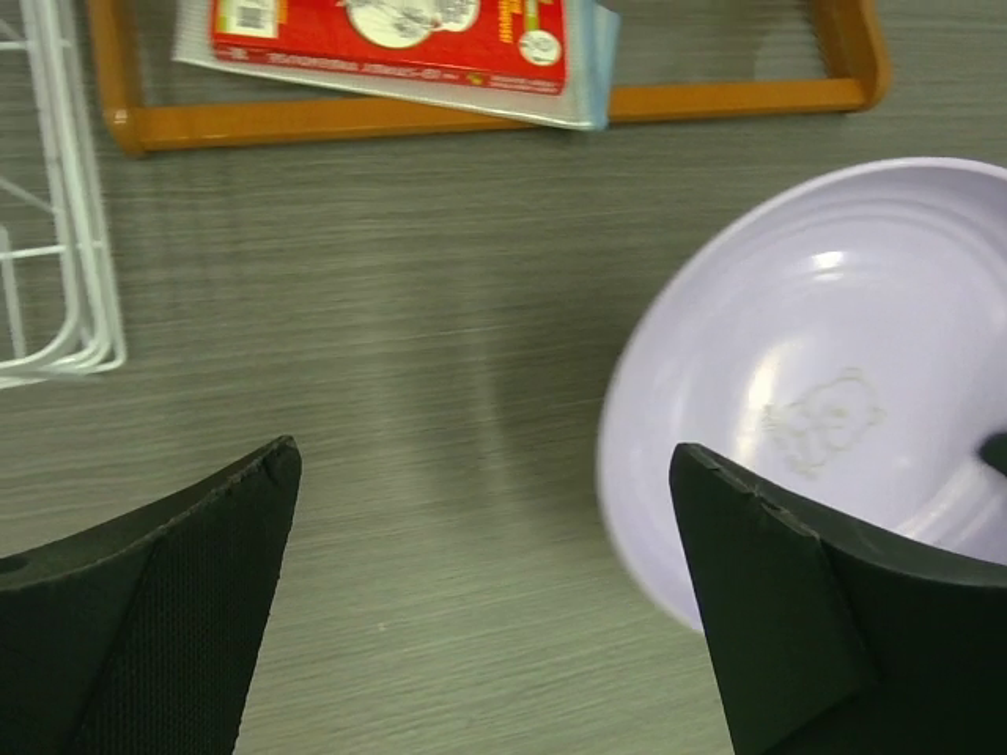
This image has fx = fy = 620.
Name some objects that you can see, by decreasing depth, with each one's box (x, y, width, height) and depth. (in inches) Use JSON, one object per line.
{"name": "brown wooden frame", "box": [88, 0, 803, 156], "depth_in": 17.0}
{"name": "red box", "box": [211, 0, 355, 94], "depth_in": 13.9}

